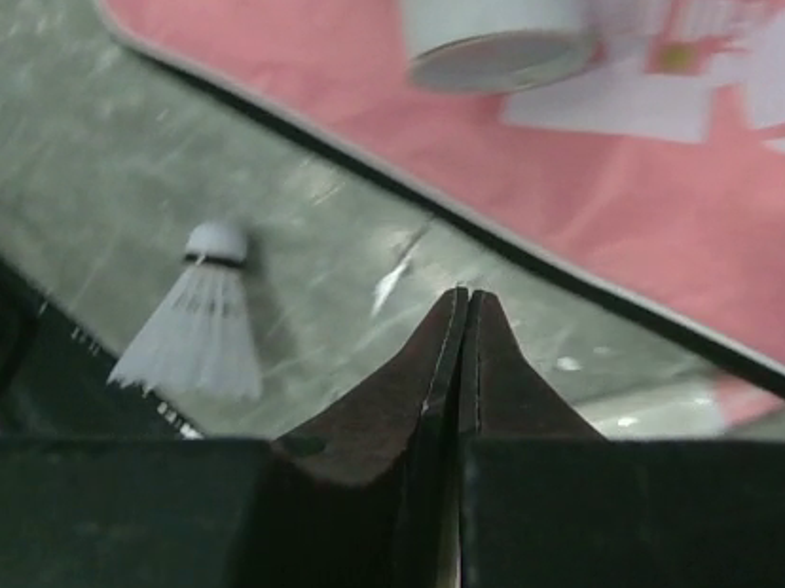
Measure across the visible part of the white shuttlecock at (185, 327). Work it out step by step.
Real size ≈ 6.7 cm
Edges: (185, 245), (185, 391)
Size in pixels = 391 - 245 = 146 px
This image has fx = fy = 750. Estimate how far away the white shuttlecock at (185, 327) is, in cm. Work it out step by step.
Depth = focal length * real size / size in pixels = 750 * 6.7 / 146 = 34.4 cm
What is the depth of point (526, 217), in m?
0.29
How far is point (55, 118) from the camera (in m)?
0.39
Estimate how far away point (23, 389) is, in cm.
39.0
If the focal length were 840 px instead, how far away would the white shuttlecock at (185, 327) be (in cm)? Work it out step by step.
Depth = focal length * real size / size in pixels = 840 * 6.7 / 146 = 38.5 cm
